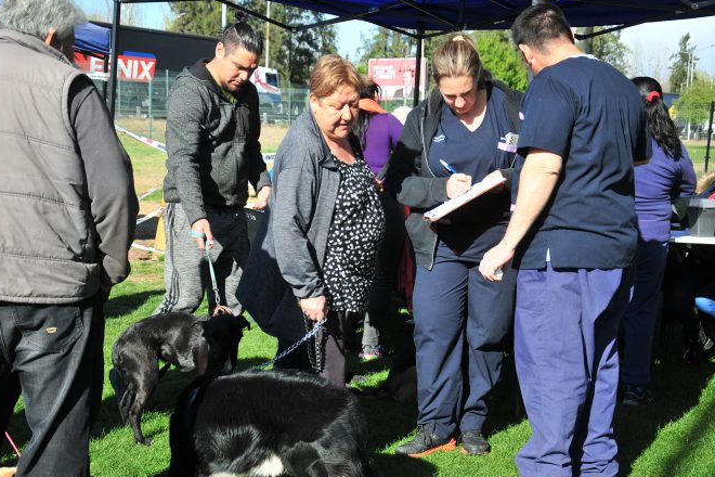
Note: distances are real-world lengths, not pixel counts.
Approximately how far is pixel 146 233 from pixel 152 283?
2.33m

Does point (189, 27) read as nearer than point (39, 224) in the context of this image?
No

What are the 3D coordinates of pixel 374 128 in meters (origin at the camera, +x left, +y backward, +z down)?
(-0.13, -5.94, -0.84)

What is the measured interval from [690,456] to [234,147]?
9.88ft

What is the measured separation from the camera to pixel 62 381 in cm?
251

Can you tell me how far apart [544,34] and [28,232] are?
2131 mm

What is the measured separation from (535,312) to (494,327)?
668 millimetres

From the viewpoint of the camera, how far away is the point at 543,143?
3035 mm

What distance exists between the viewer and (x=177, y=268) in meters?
4.38

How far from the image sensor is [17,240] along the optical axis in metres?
2.39

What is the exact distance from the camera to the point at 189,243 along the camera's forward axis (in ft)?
14.2

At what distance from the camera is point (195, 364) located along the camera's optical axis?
14.1 feet

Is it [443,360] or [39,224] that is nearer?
[39,224]

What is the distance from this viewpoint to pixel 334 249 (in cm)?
352

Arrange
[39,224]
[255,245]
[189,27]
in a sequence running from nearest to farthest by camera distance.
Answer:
[39,224]
[255,245]
[189,27]

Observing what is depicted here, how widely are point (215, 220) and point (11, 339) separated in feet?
6.59

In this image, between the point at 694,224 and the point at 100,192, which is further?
the point at 694,224

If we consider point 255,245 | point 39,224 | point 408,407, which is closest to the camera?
point 39,224

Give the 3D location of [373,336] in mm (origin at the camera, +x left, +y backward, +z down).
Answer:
(-122, -6045, 765)

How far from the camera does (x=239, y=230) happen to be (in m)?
4.52

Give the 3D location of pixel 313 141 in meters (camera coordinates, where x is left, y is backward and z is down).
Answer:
(0.19, -3.43, -0.43)

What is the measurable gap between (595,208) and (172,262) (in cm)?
238

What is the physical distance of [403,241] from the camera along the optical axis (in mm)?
5969
